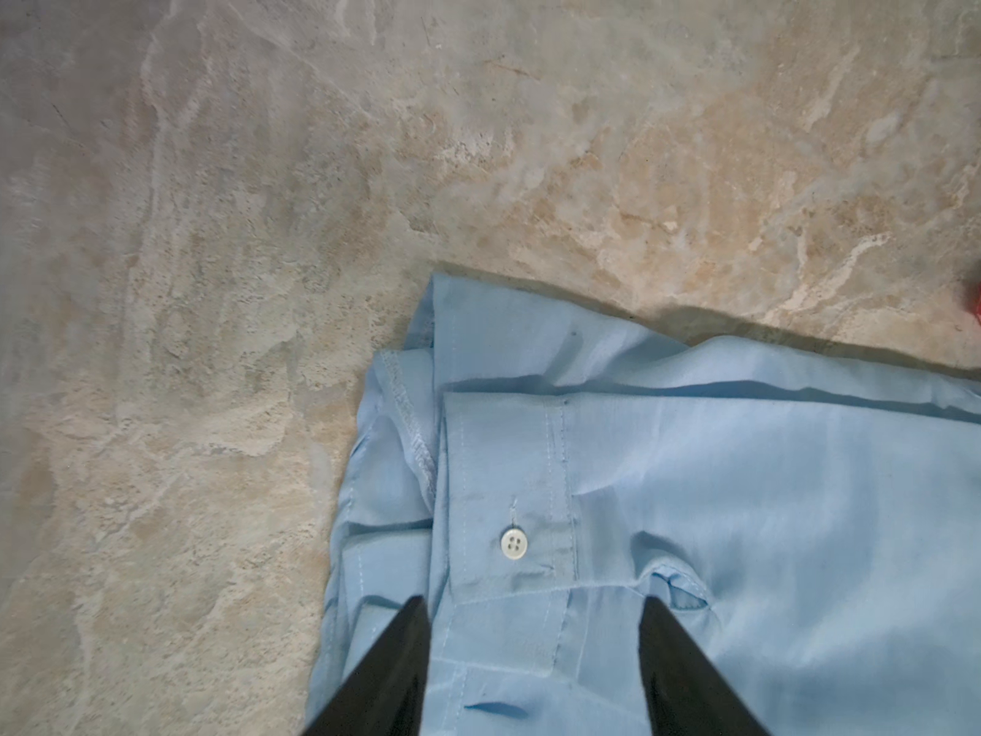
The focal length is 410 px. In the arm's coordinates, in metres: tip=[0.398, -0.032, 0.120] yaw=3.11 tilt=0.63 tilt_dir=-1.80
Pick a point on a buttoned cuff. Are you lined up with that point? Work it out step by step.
Buttoned cuff: pixel (512, 497)
Where the gripper would land, going straight down: (503, 542)
Offset right in the picture ≈ 0.003 m
Offset up in the picture ≈ 0.016 m
Picture right, in the arm's axes = (cos(yaw), sin(yaw)) = (cos(3.11), sin(3.11)) = (-1.000, 0.032)
Picture up, in the arm's axes = (-sin(yaw), cos(yaw)) = (-0.032, -1.000)
Move = offset right · picture right + offset up · picture up = 0.003 · (-1.000, 0.032) + 0.016 · (-0.032, -1.000) = (-0.004, -0.016) m
Goal = tip + move = (0.398, -0.032) + (-0.004, -0.016) = (0.394, -0.048) m
Length of the move = √((-0.004)² + (-0.016)²) = 0.016 m
Lined up (within 0.02 m)? 0.016 < 0.02, so yes
